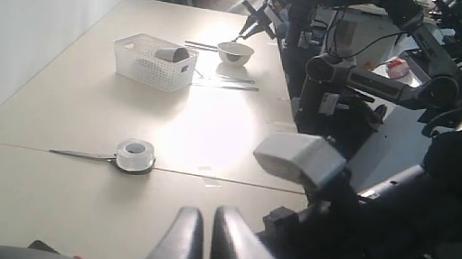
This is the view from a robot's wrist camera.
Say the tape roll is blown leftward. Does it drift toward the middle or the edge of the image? the edge
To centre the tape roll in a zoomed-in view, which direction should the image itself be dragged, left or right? right
